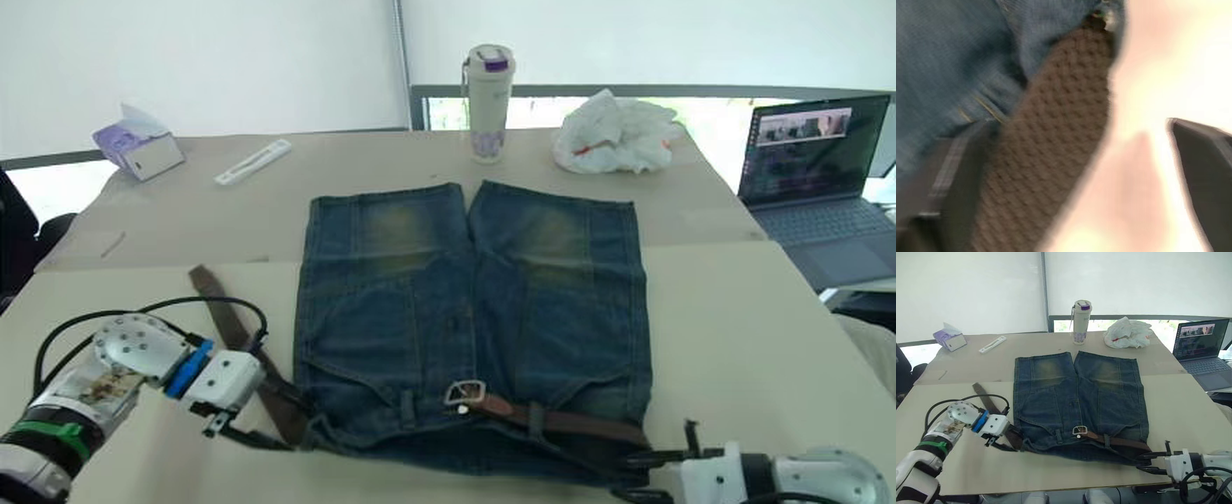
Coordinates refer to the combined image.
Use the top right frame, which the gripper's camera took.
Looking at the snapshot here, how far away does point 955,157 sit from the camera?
2.87 inches

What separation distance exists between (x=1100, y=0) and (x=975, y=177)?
0.062 metres

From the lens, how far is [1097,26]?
3.62 inches

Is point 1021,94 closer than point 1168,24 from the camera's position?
Yes

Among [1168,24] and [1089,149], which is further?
[1168,24]

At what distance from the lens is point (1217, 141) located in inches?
3.09

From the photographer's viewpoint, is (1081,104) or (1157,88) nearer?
(1081,104)

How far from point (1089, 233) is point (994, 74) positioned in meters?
0.065

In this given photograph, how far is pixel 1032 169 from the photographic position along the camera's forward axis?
0.095m

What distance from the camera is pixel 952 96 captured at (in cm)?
10.7

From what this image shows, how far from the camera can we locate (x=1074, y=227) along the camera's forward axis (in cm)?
10.4

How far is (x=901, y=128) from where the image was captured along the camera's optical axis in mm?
102

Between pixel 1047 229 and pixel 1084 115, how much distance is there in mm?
38

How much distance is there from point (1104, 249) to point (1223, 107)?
7.3cm

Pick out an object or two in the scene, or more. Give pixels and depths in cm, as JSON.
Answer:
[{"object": "belt", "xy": [1048, 156], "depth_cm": 9.6}]

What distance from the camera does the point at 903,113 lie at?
0.337 feet

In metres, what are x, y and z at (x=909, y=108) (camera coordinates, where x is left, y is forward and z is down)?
(0.054, 0.103, -0.006)

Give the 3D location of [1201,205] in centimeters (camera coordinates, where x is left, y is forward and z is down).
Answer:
(-3.8, 8.6, 2.2)
